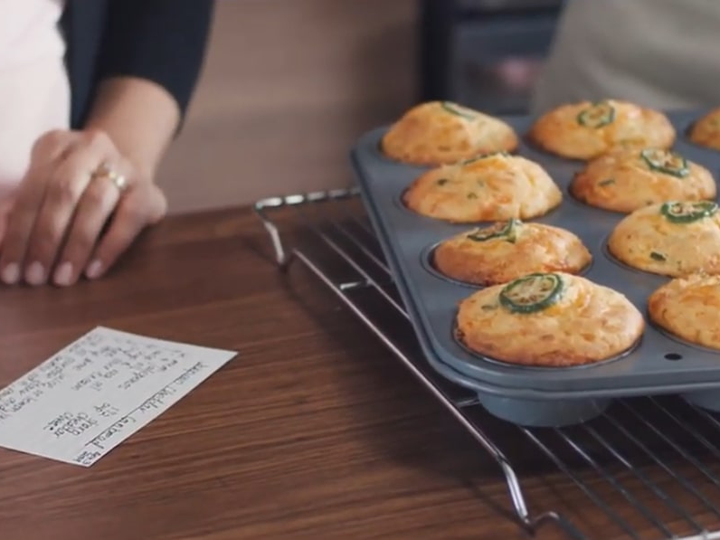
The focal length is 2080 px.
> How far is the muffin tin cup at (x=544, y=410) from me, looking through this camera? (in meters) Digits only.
0.88
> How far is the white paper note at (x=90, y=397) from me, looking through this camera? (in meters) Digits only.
0.94
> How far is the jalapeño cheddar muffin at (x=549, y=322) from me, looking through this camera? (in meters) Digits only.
0.87
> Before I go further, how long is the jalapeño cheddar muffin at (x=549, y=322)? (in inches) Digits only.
3
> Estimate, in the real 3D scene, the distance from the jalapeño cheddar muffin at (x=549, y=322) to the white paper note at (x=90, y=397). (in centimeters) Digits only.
21
